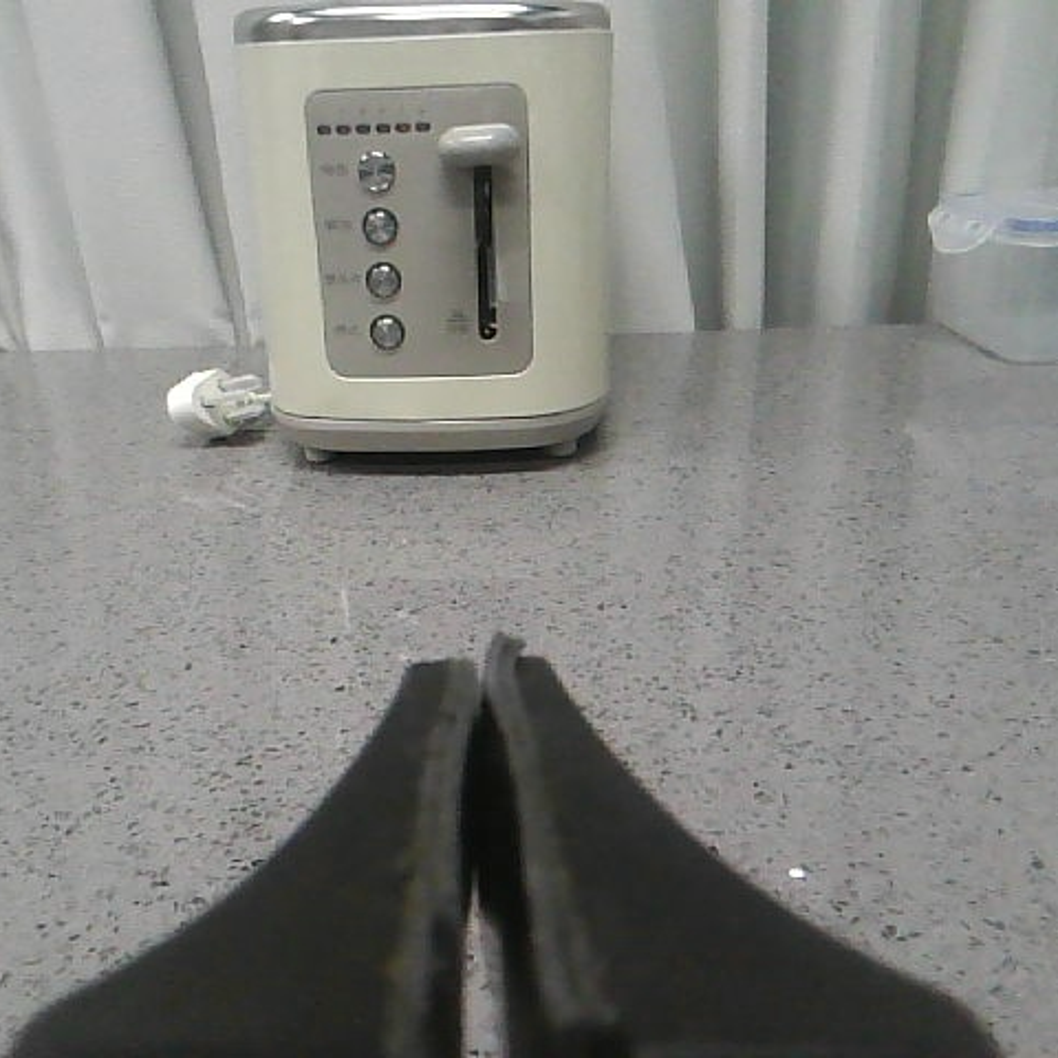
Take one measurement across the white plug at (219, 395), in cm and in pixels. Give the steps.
True size ~ 3.2 cm
Edge pixels: (219, 369), (219, 437)
Size in the image = 437 - 369 = 68 px
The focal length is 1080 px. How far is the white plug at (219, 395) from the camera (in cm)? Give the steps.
Distance from the camera = focal length * true size / size in the image = 1080 * 3.2 / 68 = 50.8 cm
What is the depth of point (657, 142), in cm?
65.1
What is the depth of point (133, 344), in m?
0.701
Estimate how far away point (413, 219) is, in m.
0.413
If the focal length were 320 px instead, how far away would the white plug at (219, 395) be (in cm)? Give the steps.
Distance from the camera = focal length * true size / size in the image = 320 * 3.2 / 68 = 15.1 cm
